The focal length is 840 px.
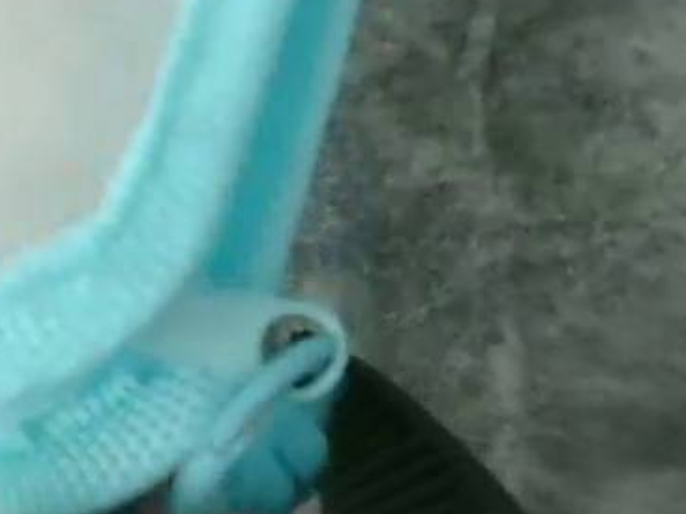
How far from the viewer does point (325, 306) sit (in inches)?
5.83

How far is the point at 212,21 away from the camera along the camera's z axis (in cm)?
11.2

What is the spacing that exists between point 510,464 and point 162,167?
7.2cm

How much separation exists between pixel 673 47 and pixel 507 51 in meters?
0.03

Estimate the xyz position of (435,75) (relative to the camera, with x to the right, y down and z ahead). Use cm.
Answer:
(1.6, -3.2, 14.8)

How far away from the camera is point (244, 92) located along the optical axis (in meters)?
0.11

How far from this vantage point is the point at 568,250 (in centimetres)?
13.6

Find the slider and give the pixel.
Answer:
(278,336)

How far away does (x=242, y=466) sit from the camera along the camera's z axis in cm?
10.1

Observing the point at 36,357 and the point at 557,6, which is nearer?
the point at 36,357

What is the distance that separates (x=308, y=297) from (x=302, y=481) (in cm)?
4.9

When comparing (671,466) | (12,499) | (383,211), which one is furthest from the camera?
(383,211)

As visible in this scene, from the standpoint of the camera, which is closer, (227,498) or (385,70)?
(227,498)

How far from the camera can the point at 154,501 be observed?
0.10 meters

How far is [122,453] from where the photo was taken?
9.6 centimetres

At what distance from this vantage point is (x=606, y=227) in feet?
0.44

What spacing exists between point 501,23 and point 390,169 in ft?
0.10

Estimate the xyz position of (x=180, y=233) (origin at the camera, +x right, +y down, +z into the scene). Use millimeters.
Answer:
(-19, -3, 99)
